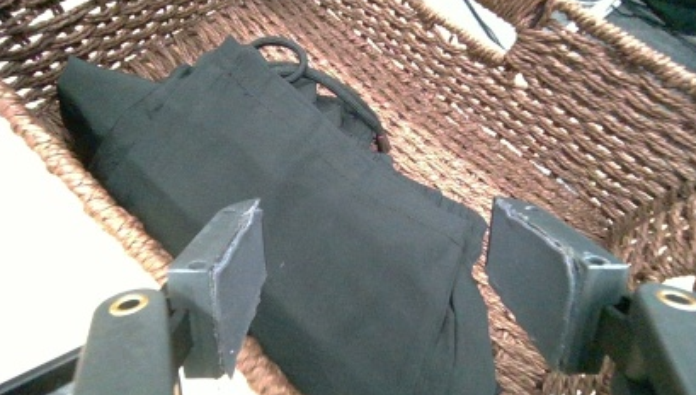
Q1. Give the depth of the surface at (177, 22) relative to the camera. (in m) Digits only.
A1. 0.297

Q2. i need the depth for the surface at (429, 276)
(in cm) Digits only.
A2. 19.6

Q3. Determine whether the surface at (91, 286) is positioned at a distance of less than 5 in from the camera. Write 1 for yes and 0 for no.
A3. 0

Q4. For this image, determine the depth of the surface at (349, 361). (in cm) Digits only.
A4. 17.2

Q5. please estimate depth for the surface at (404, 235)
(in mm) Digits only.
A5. 208

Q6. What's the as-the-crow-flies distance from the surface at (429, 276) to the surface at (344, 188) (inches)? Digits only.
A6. 2.7

